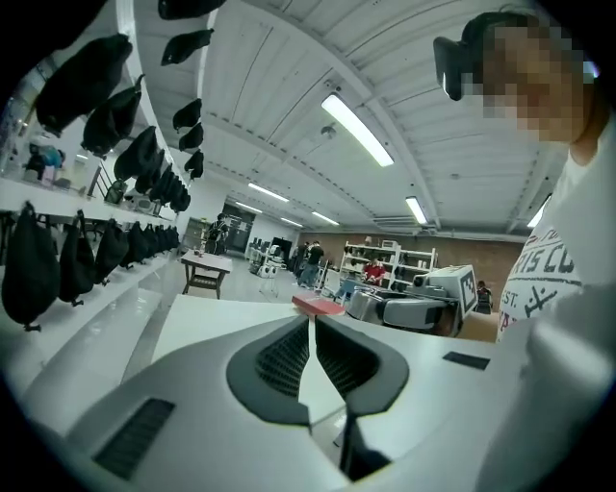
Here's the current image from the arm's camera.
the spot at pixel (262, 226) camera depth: 540.4 centimeters
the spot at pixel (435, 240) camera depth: 339.1 centimeters
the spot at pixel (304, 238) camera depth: 576.5 centimeters
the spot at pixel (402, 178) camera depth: 232.2 centimeters
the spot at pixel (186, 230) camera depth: 405.7 centimeters
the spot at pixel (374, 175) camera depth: 255.5 centimeters
